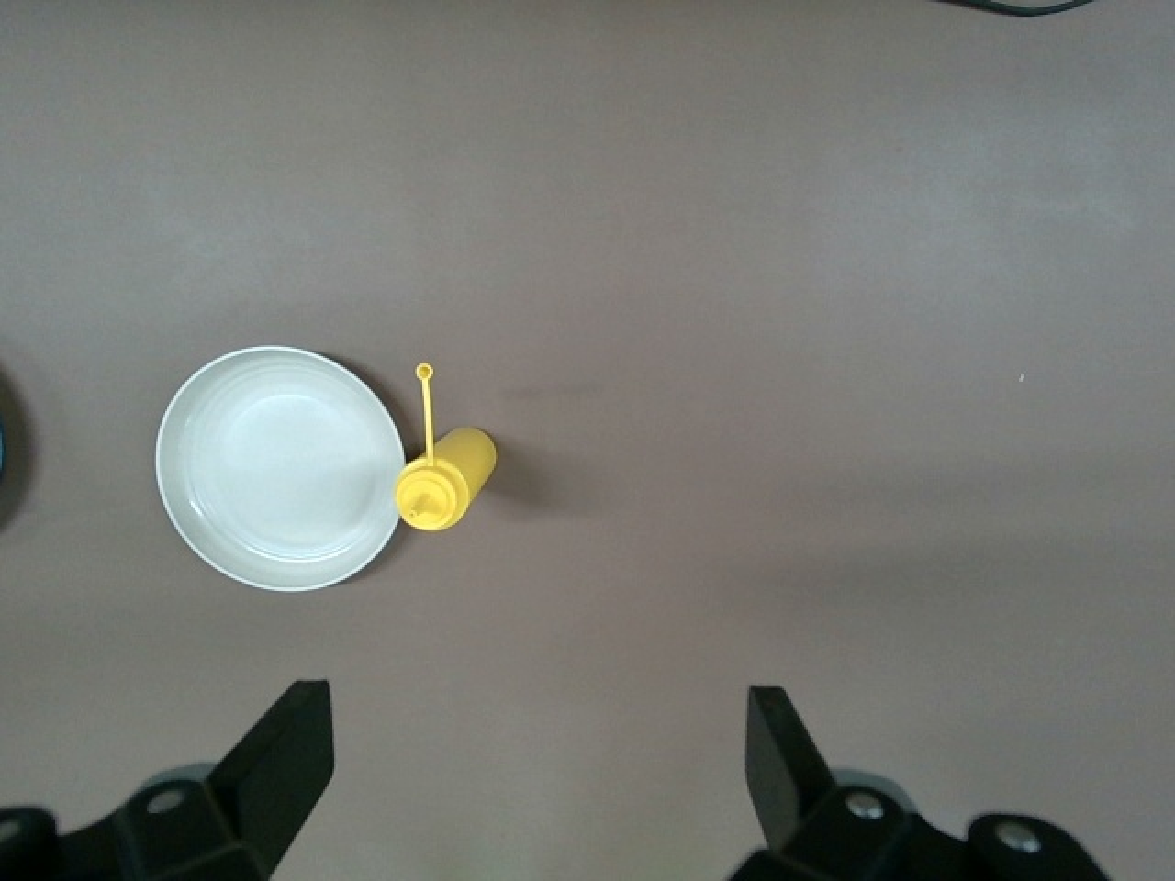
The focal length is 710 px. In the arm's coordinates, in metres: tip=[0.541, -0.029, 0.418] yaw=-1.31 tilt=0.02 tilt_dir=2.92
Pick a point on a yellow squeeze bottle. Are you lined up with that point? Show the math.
Yellow squeeze bottle: at (448, 481)
Where the gripper would land: (578, 449)
Error right in the image ~ -0.076 m
Error up in the image ~ 0.003 m
Image right, in the arm's axes = (cos(yaw), sin(yaw)) = (cos(-1.31), sin(-1.31)) = (0.258, -0.966)
Image up, in the arm's axes = (-sin(yaw), cos(yaw)) = (0.966, 0.258)
Move = error right * image right + error up * image up = -0.076 * (0.258, -0.966) + 0.003 * (0.966, 0.258) = (-0.017, 0.074) m
New position = tip + move = (0.541, -0.029) + (-0.017, 0.074) = (0.524, 0.045) m
Length of the move = sqrt((-0.017)**2 + 0.074**2) = 0.076 m
Lined up (within 0.02 m)? 0.076 >= 0.02, so no
